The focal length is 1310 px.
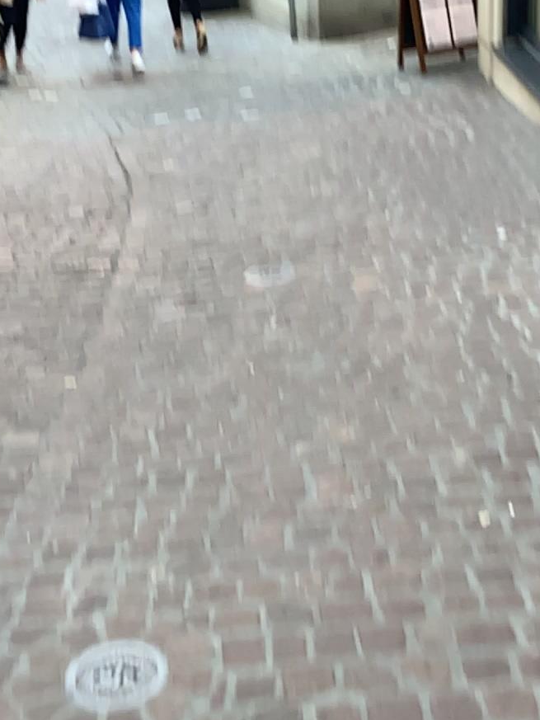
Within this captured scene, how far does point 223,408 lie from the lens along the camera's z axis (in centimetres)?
387

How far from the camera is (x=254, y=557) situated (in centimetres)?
304

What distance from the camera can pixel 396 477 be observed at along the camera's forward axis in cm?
338

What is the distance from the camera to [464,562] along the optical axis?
2955mm

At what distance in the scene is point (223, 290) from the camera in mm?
4922

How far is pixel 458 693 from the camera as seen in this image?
252cm

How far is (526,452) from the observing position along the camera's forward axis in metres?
3.47

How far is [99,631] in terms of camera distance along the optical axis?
2805 millimetres

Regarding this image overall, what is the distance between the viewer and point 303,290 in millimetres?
4856
